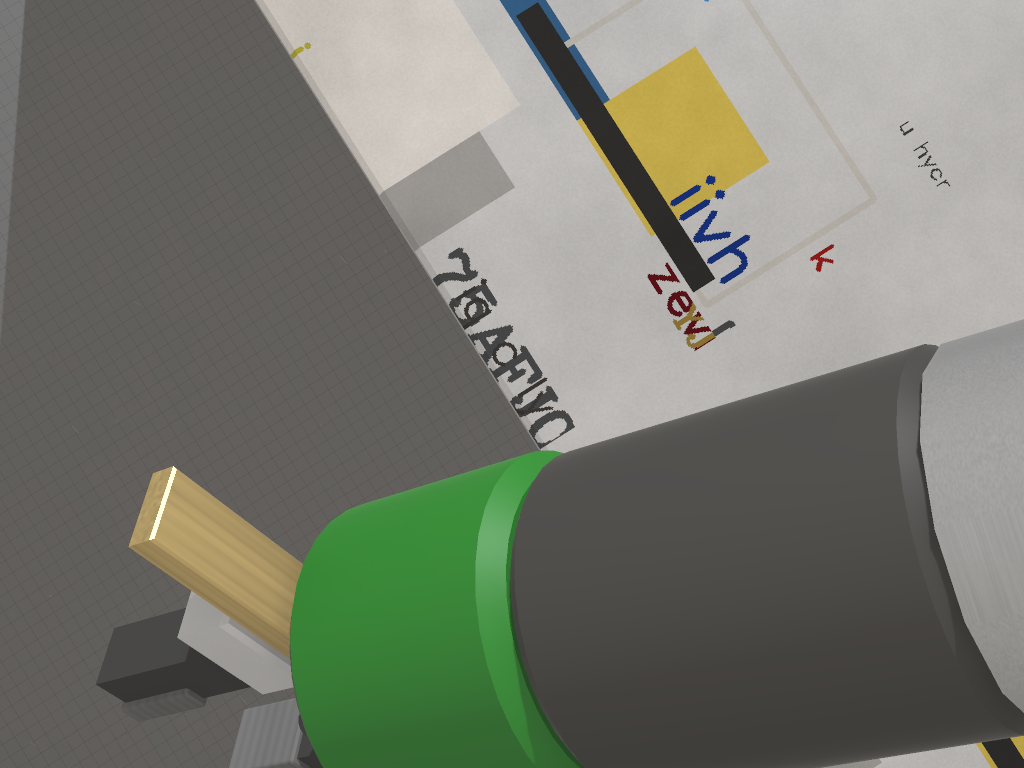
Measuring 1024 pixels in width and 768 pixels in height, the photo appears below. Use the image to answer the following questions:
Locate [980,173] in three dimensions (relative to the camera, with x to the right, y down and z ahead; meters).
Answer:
(0.147, -0.066, 0.496)

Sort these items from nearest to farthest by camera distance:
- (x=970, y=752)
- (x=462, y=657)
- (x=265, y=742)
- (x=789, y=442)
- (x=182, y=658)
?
1. (x=789, y=442)
2. (x=462, y=657)
3. (x=182, y=658)
4. (x=265, y=742)
5. (x=970, y=752)

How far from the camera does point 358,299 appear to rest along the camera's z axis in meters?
1.413

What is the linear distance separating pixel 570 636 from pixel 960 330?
288 mm

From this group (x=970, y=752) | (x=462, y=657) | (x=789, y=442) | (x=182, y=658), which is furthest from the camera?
(x=970, y=752)

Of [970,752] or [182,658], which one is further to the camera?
[970,752]

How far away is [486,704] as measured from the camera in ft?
0.822

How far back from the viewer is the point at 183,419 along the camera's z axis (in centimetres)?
140.8

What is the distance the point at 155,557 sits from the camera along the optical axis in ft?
0.861

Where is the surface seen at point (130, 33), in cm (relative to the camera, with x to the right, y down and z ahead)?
(-34.3, -31.6, 142.4)

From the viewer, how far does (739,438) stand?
9.38 inches

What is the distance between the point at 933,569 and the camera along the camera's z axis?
21.3cm

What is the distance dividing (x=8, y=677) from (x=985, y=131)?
1131 millimetres

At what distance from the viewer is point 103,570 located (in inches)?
55.20

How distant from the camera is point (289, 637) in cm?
27.9

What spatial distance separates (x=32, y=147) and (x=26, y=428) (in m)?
0.252

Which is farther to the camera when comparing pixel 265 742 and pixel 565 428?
pixel 565 428

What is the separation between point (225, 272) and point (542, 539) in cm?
119.9

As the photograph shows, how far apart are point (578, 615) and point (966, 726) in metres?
0.059

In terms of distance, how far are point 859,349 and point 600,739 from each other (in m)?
0.272

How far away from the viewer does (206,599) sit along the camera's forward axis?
0.271 meters

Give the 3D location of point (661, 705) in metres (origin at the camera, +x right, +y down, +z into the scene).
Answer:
(0.023, 0.048, 0.238)

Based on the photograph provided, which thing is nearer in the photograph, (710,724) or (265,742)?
(710,724)
